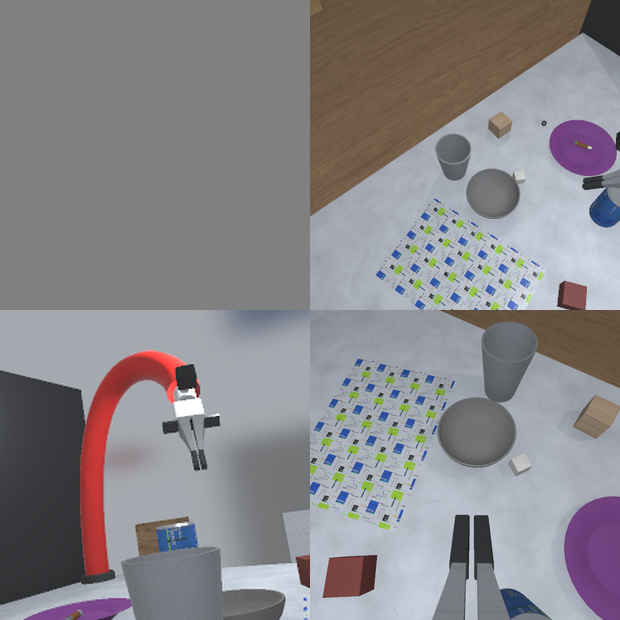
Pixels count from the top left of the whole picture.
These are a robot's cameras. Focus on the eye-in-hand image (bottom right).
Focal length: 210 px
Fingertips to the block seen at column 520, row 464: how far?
21.7 cm.

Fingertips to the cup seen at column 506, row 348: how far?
33.3 cm.

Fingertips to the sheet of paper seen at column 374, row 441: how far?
30.2 cm.

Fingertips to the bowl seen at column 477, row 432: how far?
26.0 cm.

